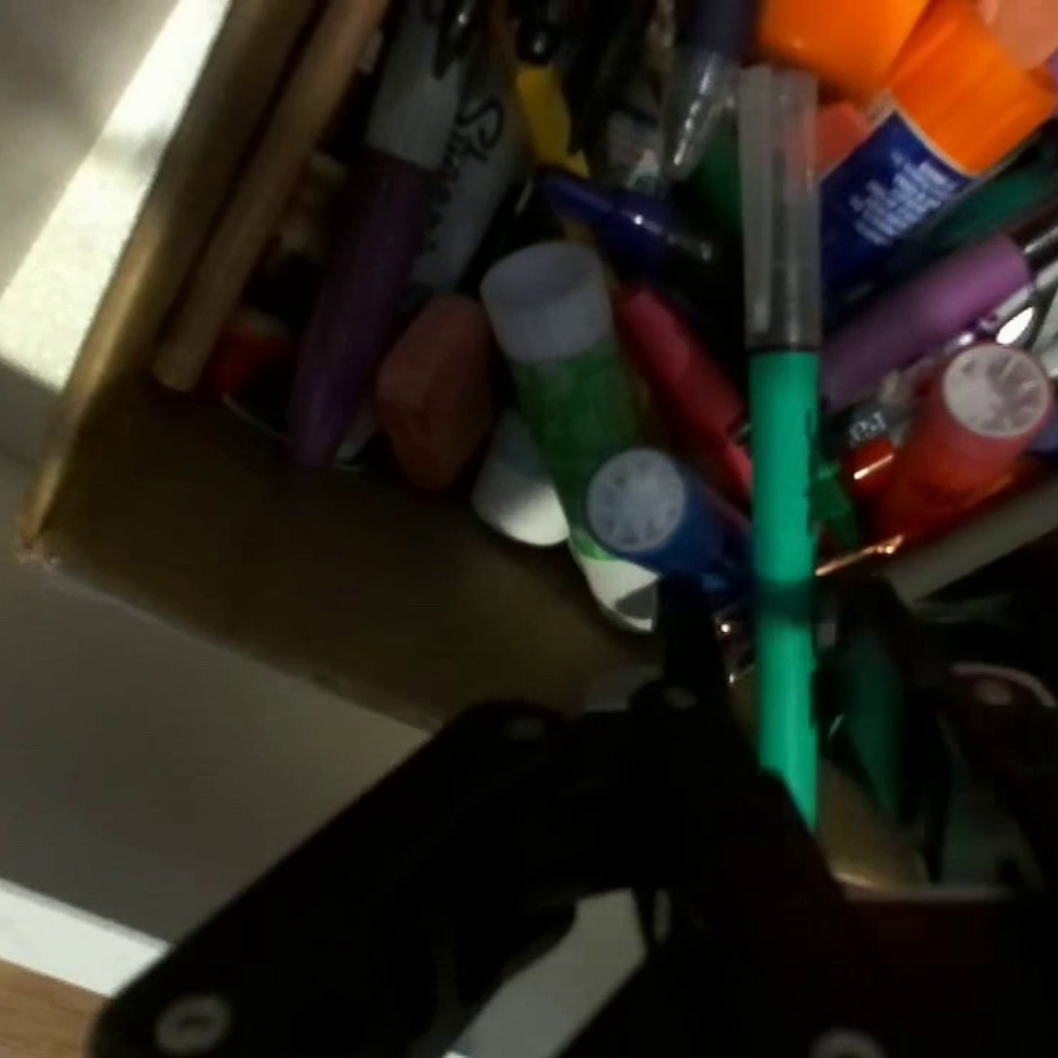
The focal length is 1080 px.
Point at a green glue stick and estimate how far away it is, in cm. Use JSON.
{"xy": [572, 397], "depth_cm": 17.5}
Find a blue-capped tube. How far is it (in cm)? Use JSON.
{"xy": [645, 506], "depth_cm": 16.6}
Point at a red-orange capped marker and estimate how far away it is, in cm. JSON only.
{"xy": [976, 419], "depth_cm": 17.5}
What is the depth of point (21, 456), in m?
0.231
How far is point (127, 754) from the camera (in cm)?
18.3
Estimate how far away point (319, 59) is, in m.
0.154
